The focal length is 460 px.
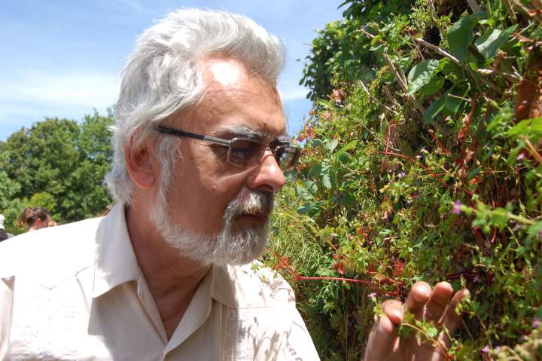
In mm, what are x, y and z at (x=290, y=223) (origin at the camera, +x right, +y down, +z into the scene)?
(122, 262, 2832)

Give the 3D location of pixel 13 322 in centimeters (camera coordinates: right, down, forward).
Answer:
(-92, 51, 166)

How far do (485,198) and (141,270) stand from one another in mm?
1375

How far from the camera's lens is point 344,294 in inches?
102

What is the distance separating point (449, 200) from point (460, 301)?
31cm

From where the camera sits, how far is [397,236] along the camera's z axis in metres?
1.78

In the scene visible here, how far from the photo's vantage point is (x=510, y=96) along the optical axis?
3.93 feet

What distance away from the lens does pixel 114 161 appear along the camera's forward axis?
89.7 inches

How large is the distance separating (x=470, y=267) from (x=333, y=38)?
6.02 m

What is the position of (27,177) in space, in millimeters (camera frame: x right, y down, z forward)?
(-20542, -254, 39156)

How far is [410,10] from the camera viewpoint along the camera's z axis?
269 cm

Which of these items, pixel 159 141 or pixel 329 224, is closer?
pixel 159 141

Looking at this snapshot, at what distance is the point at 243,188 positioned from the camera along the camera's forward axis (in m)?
1.84

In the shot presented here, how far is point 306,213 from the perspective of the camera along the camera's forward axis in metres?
2.76

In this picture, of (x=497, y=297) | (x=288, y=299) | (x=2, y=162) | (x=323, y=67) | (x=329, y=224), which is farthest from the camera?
(x=2, y=162)

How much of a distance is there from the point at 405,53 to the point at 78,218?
41.3 meters

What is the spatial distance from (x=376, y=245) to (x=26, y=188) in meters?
43.1

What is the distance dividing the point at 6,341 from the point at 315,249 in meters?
1.62

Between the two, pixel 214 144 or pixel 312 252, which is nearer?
pixel 214 144

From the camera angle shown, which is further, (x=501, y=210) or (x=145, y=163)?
(x=145, y=163)

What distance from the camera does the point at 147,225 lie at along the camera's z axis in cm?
200

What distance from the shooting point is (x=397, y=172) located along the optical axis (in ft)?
6.77

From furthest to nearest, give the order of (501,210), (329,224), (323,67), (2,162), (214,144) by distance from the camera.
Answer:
(2,162)
(323,67)
(329,224)
(214,144)
(501,210)
